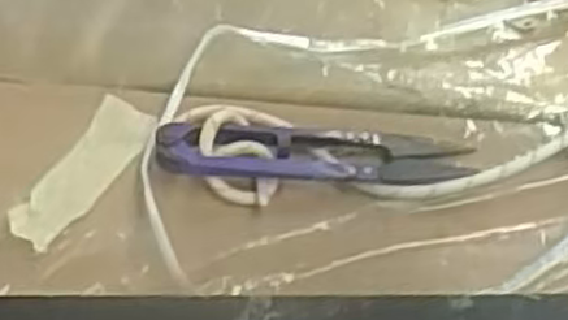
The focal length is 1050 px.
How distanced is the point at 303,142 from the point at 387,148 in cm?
2.7

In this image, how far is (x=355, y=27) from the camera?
0.370 metres

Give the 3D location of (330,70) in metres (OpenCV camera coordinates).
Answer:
(0.016, -0.031, 0.359)

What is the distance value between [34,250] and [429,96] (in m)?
0.139

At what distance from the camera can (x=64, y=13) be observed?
377 mm

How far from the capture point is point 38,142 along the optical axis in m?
0.349

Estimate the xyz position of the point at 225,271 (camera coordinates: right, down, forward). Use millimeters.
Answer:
(-17, 33, 315)

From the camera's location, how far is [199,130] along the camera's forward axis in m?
0.334

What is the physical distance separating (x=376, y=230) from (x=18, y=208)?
0.365 feet

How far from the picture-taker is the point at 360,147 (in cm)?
33.9

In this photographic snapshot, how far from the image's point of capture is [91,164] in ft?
1.120

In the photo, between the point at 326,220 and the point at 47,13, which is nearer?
the point at 326,220

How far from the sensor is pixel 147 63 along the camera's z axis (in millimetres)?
364

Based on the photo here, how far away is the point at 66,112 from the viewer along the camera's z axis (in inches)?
13.99

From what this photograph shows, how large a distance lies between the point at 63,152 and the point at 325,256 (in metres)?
0.095

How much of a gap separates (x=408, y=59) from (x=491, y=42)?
30 mm

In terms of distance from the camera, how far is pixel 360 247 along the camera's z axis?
320 millimetres

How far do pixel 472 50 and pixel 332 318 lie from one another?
12.4 cm

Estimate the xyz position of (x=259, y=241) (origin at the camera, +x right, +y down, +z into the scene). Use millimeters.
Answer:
(-7, 25, 319)
